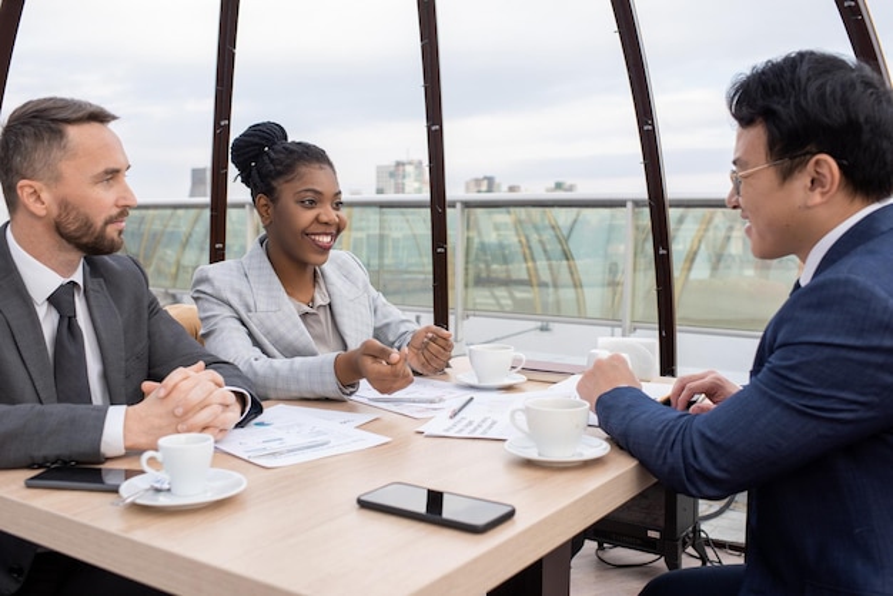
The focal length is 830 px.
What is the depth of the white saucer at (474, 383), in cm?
210.5
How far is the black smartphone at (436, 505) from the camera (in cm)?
114.1
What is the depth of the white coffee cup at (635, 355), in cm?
216.4
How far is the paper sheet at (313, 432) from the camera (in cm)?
155.6
